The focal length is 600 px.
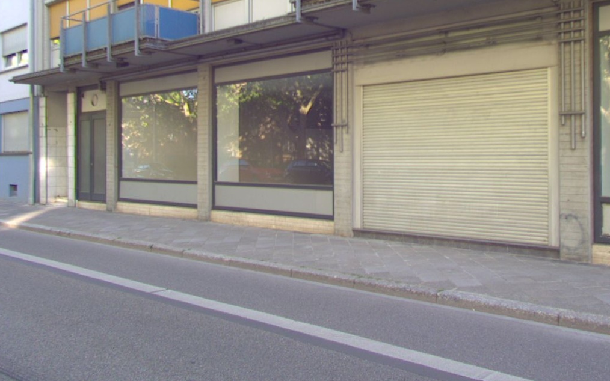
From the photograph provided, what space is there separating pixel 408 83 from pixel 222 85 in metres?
4.75

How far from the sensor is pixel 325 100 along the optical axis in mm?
20486

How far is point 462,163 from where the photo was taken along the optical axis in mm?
9032

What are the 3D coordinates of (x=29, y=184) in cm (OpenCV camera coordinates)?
(-880, -21, 1946)

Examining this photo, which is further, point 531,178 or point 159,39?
point 159,39

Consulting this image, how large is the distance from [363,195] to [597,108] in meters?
4.05

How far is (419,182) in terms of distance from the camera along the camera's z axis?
957cm

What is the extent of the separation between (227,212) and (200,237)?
184 centimetres

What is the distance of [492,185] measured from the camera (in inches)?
344

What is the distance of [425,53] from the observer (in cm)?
932

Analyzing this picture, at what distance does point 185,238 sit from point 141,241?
0.82 metres

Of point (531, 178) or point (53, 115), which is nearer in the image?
point (531, 178)

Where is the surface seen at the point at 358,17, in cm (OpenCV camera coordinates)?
(85, -266, 928)

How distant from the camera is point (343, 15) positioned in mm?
9312

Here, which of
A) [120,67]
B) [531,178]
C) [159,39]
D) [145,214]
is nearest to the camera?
[531,178]

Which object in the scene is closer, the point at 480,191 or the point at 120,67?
the point at 480,191

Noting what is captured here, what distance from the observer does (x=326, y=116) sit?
2191cm

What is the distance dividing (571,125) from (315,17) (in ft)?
13.6

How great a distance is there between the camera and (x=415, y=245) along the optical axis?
959 cm

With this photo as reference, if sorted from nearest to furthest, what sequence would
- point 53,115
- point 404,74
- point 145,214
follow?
point 404,74 → point 145,214 → point 53,115

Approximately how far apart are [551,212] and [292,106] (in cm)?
1339

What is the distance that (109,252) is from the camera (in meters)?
10.7

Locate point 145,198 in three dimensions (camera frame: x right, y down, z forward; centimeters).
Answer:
(-393, 16, 1504)
